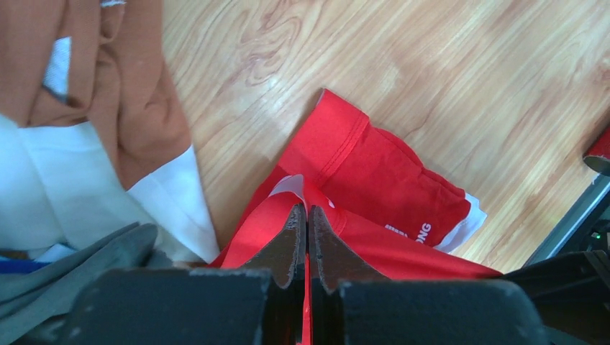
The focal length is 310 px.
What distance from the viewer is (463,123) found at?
0.815 ft

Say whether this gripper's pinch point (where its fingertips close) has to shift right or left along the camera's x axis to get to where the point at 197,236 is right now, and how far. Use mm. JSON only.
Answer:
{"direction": "left", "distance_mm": 63}

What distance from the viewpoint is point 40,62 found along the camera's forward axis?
0.113m

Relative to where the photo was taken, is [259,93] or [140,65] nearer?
[140,65]

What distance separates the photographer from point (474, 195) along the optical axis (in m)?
0.280

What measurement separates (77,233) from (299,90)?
0.138 m

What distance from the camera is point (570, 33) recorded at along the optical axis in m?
0.268

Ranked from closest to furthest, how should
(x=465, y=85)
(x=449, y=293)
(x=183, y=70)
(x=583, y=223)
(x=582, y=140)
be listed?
(x=449, y=293) < (x=183, y=70) < (x=465, y=85) < (x=582, y=140) < (x=583, y=223)

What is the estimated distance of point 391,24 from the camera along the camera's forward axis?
196mm

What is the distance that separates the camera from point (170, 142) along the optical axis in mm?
155

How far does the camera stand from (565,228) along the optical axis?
0.366m

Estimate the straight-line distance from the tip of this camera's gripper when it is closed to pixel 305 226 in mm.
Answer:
36

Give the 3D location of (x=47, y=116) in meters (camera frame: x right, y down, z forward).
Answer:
(-0.108, -0.024, 0.126)

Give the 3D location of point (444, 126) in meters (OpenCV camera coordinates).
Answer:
(0.104, -0.038, 0.241)

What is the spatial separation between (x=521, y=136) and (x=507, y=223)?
0.092 metres

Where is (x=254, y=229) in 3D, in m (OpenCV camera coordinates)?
(-0.031, 0.030, 0.172)

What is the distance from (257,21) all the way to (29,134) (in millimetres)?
117

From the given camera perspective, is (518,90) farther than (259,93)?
Yes

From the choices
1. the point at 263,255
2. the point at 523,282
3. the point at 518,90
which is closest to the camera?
the point at 263,255

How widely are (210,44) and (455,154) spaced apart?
0.663 feet

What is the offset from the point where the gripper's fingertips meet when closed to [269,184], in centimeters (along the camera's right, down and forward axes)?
(-2.4, -1.2, 4.5)

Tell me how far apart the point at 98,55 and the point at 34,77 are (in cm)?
2.4

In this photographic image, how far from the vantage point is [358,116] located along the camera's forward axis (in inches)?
7.75

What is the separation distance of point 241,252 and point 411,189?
136 millimetres

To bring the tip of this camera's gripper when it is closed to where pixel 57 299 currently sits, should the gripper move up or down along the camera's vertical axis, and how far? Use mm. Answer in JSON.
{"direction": "down", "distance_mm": 29}

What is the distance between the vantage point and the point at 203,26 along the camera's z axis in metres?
0.154

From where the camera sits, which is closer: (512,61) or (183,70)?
(183,70)
